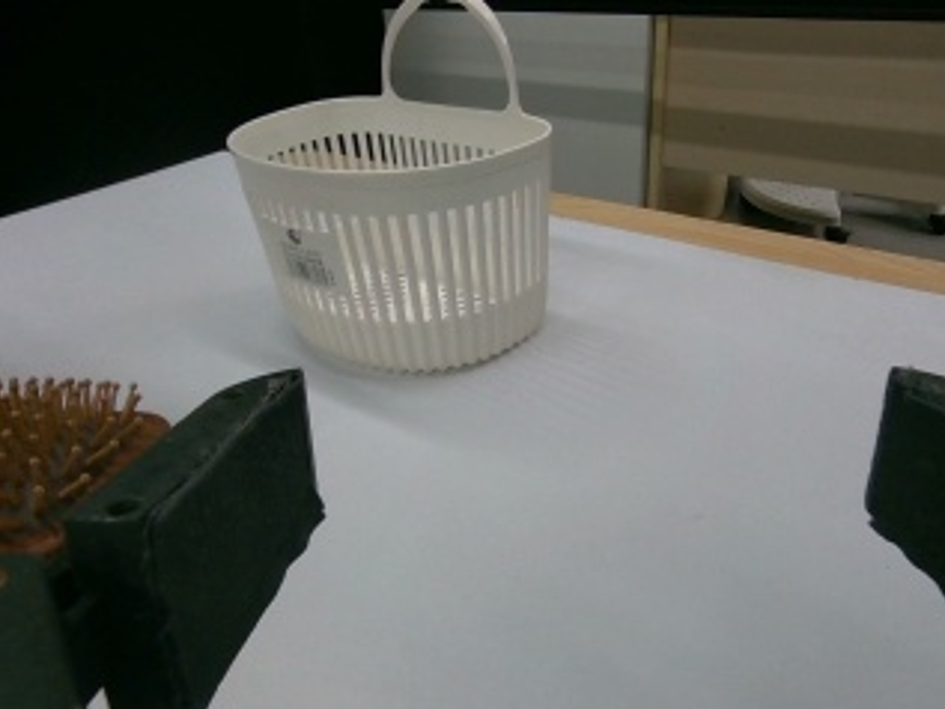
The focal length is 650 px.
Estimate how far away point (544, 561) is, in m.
0.213
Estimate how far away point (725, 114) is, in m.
1.384
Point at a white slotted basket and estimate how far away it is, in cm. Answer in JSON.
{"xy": [394, 239], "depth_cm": 26.5}
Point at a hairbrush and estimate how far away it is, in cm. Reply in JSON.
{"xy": [7, 448], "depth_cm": 23.7}
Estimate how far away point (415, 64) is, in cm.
170.2
